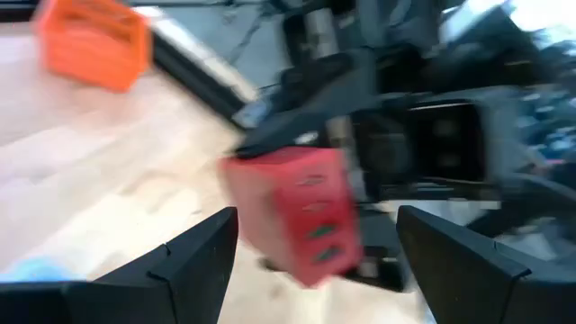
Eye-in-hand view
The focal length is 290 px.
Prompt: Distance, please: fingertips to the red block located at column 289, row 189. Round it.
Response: Around 0.02 m to the red block located at column 289, row 189.

